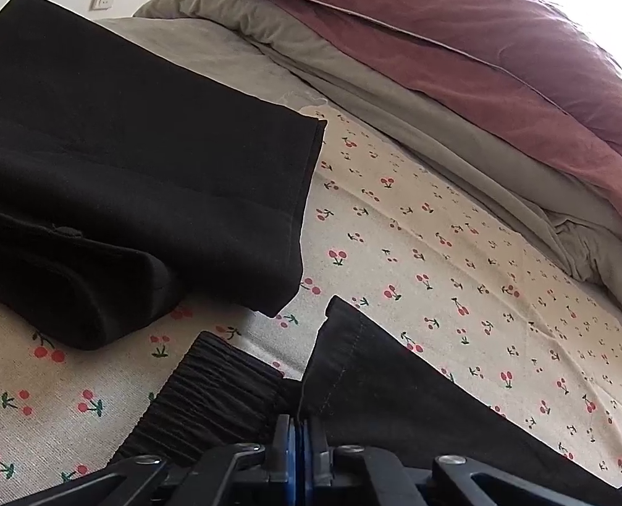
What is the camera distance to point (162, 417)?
141 mm

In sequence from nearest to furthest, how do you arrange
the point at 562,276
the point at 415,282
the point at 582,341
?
the point at 415,282 < the point at 582,341 < the point at 562,276

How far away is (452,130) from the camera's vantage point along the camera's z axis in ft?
1.829

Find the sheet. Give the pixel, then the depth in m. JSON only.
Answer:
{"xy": [433, 281], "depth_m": 0.346}

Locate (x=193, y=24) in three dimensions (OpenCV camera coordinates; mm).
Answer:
(-157, -323, 569)

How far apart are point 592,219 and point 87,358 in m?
0.609

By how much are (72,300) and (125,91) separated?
19.9 cm

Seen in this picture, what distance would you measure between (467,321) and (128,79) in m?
0.317

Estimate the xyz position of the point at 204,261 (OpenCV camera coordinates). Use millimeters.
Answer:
(-49, 3, 206)

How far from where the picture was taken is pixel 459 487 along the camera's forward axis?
7.5 centimetres

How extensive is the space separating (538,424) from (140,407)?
27.0 cm

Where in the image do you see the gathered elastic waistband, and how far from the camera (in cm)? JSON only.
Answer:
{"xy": [217, 398], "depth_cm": 15.4}

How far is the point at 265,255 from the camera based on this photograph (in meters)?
0.225

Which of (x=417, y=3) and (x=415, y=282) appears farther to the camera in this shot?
(x=417, y=3)

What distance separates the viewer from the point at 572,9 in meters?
1.846

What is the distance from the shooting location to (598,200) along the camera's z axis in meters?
0.528

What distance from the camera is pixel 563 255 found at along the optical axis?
1.771 feet

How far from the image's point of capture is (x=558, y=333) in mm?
395

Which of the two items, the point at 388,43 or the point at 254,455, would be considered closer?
the point at 254,455
